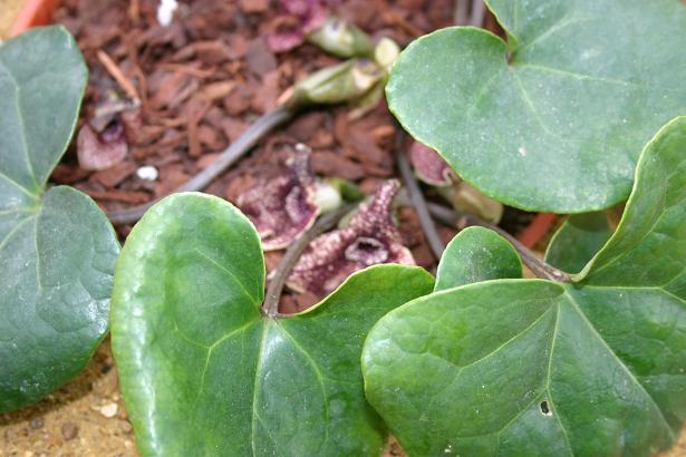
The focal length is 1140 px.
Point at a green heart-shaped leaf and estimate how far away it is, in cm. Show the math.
Pixel: (476, 259)
Edge pixels: (438, 268), (515, 251)
Apparent size = sqrt((515 - 438)^2 + (268 - 251)^2) = 79 px
Physical size ≈ 2.3 cm
Depth = focal length * physical size / apparent size = 1140 * 2.3 / 79 = 33.2 cm
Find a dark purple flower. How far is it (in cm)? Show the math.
Pixel: (282, 203)
Edge pixels: (262, 246), (308, 149)
Apparent size = sqrt((308 - 262)^2 + (246 - 149)^2) = 107 px
Physical size ≈ 3.9 cm
Depth = focal length * physical size / apparent size = 1140 * 3.9 / 107 = 41.6 cm
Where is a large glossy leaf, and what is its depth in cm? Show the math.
Pixel: (237, 346)
Edge pixels: (116, 276), (384, 433)
Apparent size = sqrt((384 - 116)^2 + (433 - 276)^2) = 311 px
Physical size ≈ 8.9 cm
Depth = focal length * physical size / apparent size = 1140 * 8.9 / 311 = 32.6 cm
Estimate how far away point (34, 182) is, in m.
0.374
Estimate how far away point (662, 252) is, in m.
0.335
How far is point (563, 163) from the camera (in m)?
0.345
